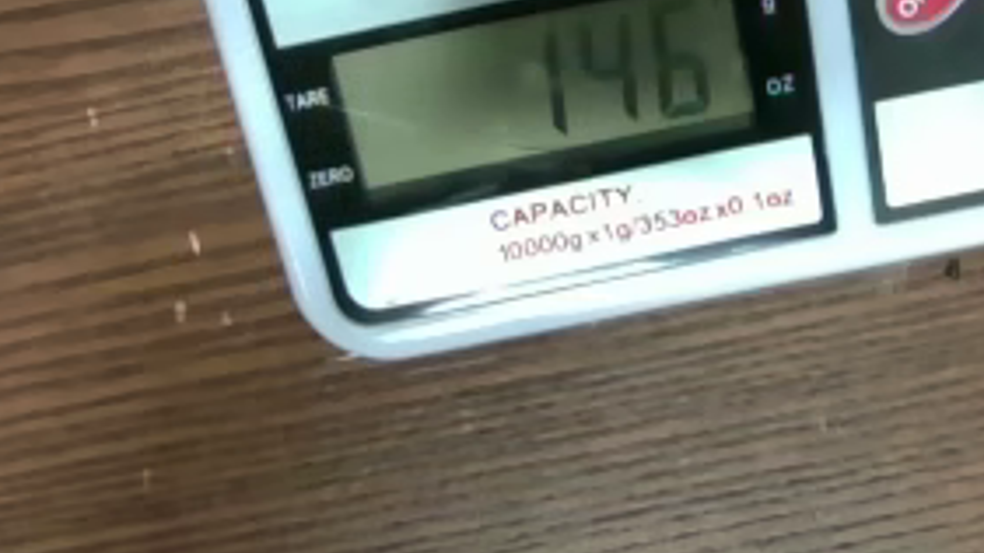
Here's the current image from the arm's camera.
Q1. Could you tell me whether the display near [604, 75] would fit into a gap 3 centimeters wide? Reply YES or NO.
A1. YES

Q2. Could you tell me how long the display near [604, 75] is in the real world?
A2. Looks like 5.1 centimeters.

